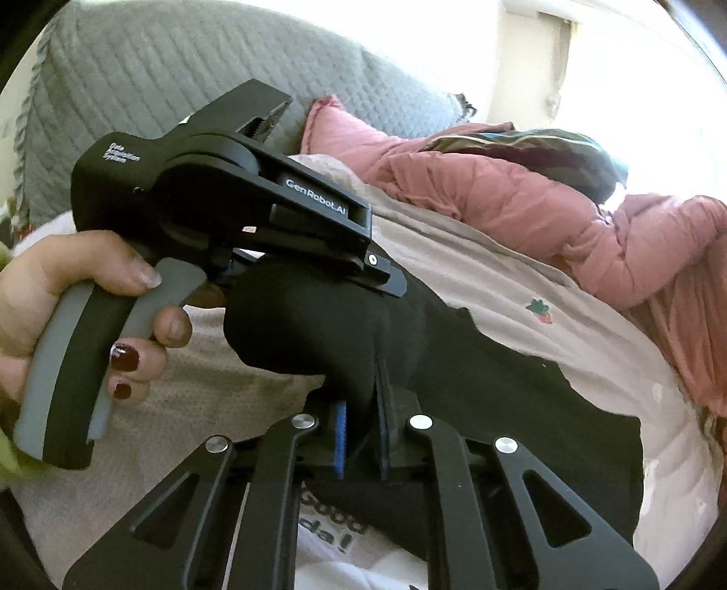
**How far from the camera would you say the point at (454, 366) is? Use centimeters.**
22.8 centimeters

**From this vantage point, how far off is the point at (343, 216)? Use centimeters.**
9.5 centimeters

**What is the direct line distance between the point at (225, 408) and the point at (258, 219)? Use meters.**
0.129 meters

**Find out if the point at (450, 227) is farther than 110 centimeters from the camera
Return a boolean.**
False

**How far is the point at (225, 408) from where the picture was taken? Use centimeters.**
15.4 centimeters

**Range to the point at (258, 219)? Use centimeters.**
8.7 centimeters

